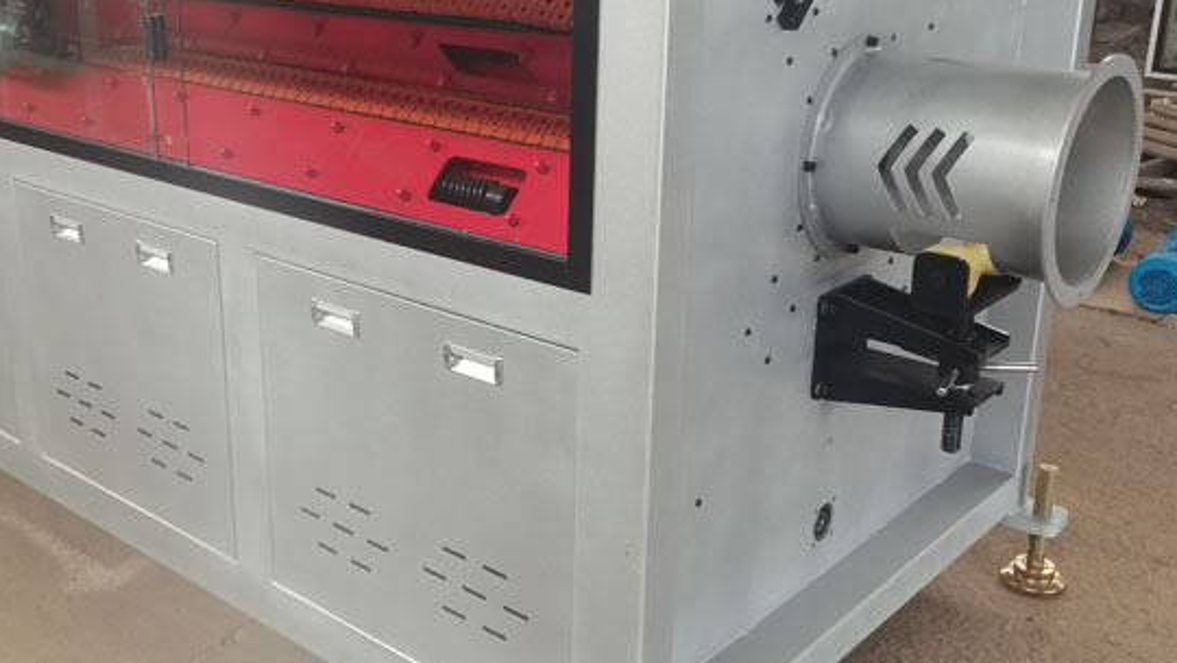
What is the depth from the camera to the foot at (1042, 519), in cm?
284.5
